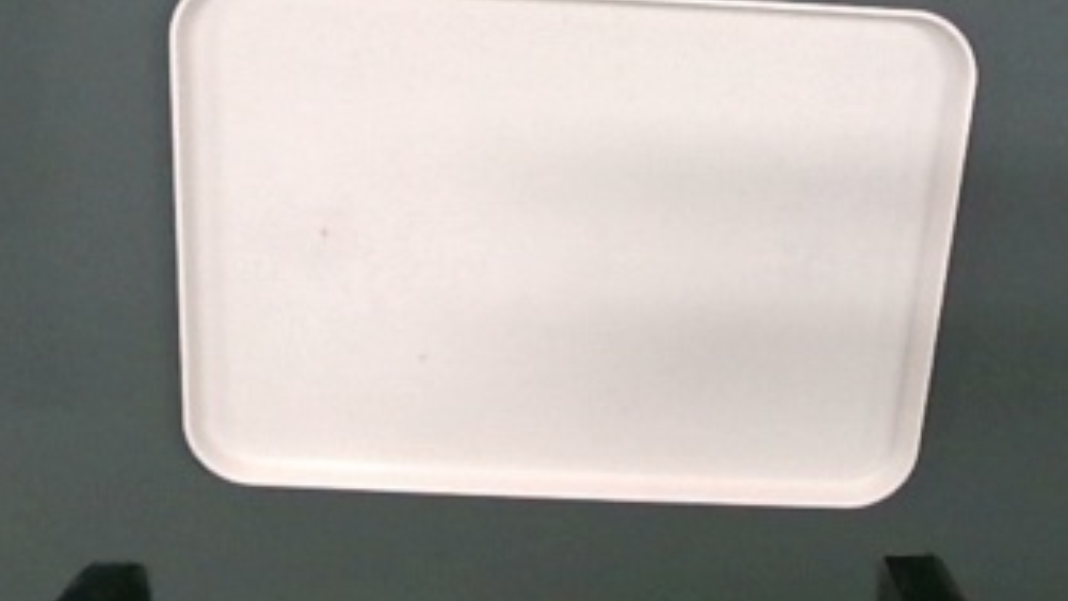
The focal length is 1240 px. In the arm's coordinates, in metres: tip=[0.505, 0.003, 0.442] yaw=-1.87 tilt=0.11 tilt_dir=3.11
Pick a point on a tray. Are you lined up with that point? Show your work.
Tray: pixel (573, 241)
Where the gripper would land: (536, 52)
Gap right in the picture ≈ 0.014 m
Gap up in the picture ≈ -0.086 m
Picture right, in the arm's axes = (cos(yaw), sin(yaw)) = (cos(-1.87), sin(-1.87)) = (-0.295, -0.956)
Picture up, in the arm's axes = (-sin(yaw), cos(yaw)) = (0.956, -0.295)
Move = gap right * picture right + gap up * picture up = 0.014 * (-0.295, -0.956) + (-0.086) * (0.956, -0.295) = (-0.086, 0.012) m
New position = tip + move = (0.505, 0.003) + (-0.086, 0.012) = (0.419, 0.015) m
Length of the move = sqrt((-0.086)^2 + 0.012^2) = 0.087 m
Lined up (within 0.02 m)? 0.087 >= 0.02, so no
